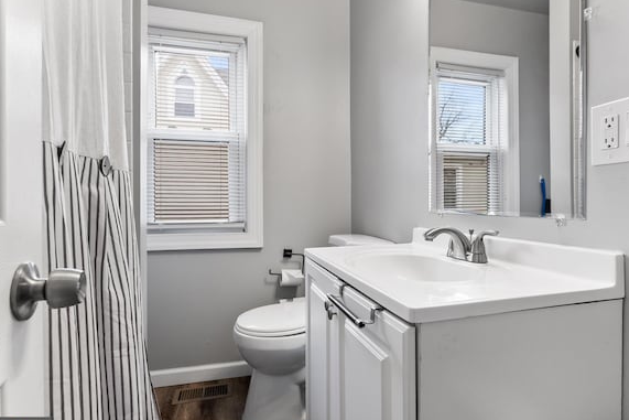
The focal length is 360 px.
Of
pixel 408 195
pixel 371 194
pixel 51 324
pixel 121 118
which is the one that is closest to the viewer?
pixel 51 324

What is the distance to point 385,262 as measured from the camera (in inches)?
49.9

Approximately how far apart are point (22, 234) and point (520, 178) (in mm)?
1163

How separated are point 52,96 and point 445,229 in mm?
1077

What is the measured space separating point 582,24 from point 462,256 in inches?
27.2

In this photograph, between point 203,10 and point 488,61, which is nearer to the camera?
point 488,61

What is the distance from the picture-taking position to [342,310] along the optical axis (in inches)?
37.7

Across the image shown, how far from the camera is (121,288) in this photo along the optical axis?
98cm

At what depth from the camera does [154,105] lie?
205 cm

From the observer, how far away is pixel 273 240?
2.17 metres

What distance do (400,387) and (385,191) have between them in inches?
51.2

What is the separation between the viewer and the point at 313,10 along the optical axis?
222cm

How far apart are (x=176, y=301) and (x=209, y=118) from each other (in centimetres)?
107

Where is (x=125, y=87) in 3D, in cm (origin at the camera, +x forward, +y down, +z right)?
(130, -44, -68)

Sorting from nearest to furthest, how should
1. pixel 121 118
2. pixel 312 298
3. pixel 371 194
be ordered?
1. pixel 121 118
2. pixel 312 298
3. pixel 371 194

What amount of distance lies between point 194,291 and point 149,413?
1023 mm

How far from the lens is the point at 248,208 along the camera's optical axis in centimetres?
213

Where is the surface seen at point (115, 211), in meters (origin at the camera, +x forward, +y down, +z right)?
(1.00, 0.00, -0.54)

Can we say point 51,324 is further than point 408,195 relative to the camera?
No

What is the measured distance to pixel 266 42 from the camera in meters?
2.14

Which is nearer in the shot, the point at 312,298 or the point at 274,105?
the point at 312,298

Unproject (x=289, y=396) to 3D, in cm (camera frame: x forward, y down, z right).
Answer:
(168, 87, -12)

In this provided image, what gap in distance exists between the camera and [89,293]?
826 millimetres
